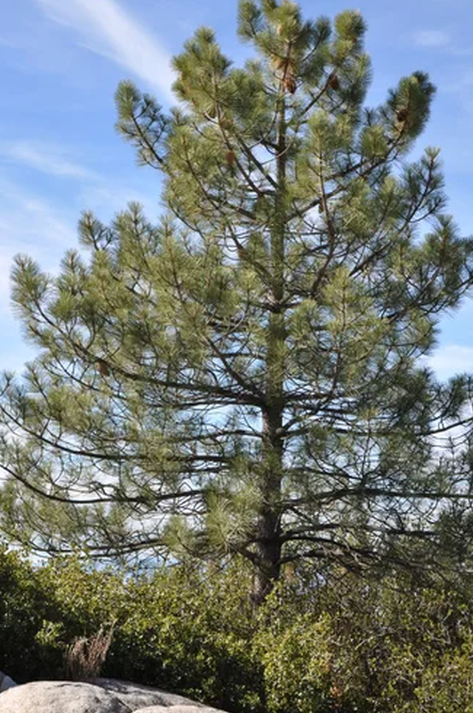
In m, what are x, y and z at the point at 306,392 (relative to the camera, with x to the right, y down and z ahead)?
(0.82, 0.42, 11.32)

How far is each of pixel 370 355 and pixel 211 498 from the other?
234cm

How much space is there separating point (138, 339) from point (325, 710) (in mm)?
4830

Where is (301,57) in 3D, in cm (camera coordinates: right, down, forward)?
(84, -384, 1241)

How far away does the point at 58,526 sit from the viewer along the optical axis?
12.0m

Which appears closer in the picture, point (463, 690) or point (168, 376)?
point (463, 690)

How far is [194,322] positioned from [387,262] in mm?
2590

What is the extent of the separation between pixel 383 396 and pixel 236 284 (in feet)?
6.98

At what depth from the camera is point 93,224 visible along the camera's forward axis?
12654 millimetres

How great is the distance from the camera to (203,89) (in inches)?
442

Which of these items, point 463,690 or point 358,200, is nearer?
point 463,690

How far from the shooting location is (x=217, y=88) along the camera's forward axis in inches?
439

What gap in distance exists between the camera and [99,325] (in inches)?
452

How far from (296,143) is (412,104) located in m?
1.51

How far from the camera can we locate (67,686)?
6.49m

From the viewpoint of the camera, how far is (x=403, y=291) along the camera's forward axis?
11.6 metres

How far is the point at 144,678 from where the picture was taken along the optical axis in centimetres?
787

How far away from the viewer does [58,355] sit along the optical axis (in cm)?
1199

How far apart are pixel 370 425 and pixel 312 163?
2993 mm

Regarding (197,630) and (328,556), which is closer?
(197,630)

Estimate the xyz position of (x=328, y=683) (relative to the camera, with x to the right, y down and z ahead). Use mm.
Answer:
(773, 2755, 8062)
